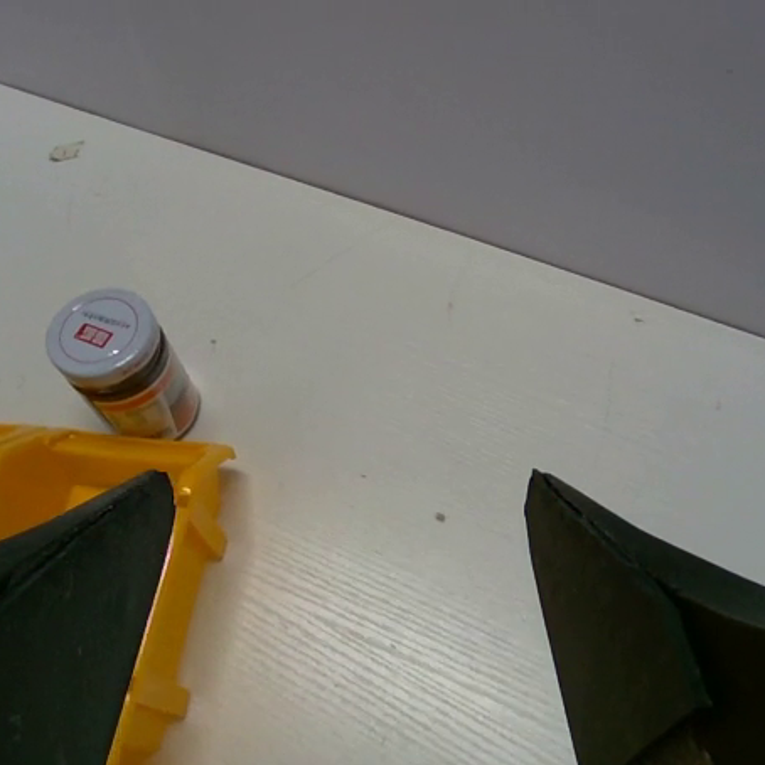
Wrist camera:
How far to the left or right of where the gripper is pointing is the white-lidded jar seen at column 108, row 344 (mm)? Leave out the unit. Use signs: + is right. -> -143
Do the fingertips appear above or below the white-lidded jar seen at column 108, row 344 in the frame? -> below
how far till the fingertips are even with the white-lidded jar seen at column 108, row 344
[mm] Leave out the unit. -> 178
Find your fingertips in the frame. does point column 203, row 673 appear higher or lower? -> lower
